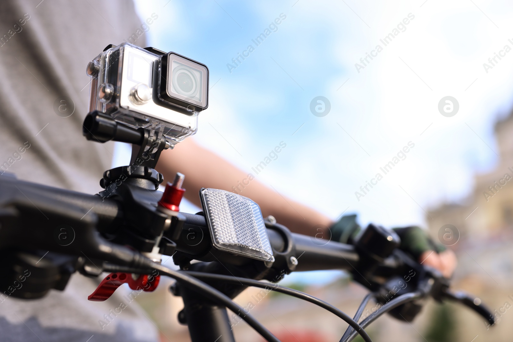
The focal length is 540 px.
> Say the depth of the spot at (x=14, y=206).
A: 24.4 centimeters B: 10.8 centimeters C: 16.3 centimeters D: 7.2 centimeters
A
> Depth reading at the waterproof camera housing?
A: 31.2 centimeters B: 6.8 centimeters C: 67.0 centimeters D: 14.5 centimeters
A
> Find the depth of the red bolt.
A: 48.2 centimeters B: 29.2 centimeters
B
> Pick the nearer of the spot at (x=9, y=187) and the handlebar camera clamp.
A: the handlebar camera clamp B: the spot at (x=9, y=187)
B
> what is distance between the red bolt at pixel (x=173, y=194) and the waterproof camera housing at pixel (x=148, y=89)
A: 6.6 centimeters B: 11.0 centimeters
A
